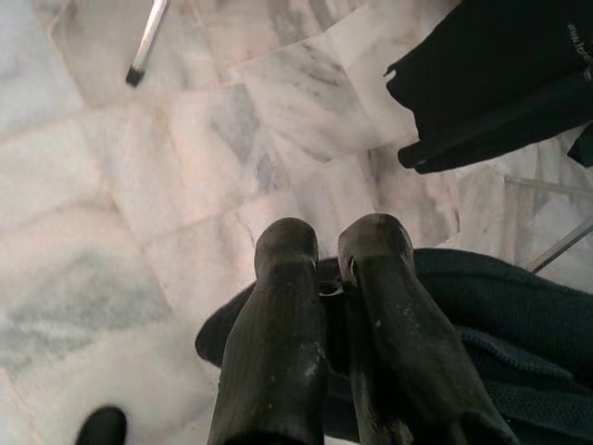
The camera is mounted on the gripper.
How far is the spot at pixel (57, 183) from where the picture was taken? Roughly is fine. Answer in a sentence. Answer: Its depth is about 61 centimeters.
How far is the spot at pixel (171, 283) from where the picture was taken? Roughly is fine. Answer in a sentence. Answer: Its depth is about 66 centimeters.
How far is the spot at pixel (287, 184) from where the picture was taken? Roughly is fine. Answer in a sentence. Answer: Its depth is about 81 centimeters.
